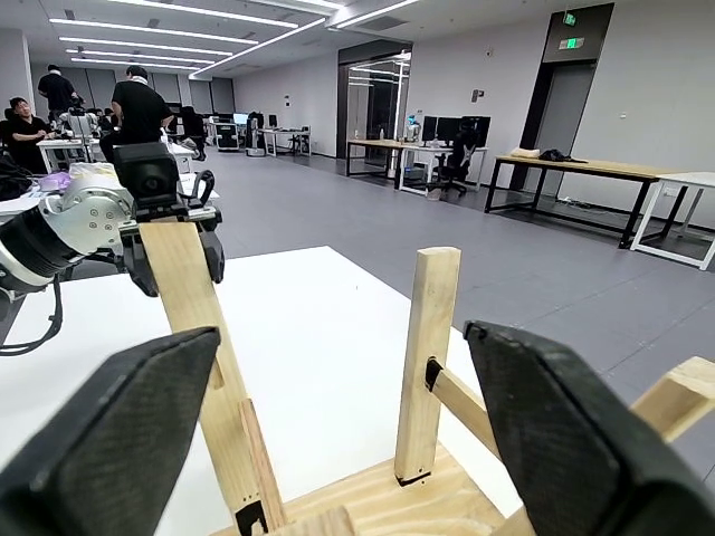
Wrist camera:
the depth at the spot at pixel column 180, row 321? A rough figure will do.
9 inches
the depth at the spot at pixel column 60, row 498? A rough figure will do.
2 inches
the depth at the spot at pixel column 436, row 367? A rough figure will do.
10 inches
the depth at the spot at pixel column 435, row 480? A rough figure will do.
13 inches
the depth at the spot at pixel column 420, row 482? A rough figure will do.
12 inches
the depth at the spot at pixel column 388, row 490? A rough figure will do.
12 inches
